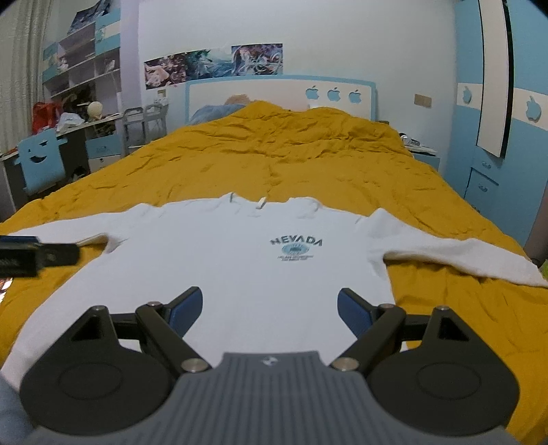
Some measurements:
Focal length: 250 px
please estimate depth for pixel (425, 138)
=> Roughly 1.90 meters from the viewpoint.
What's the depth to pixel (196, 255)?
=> Somewhere near 0.45 meters.
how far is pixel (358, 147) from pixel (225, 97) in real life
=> Roughly 1.22 meters.
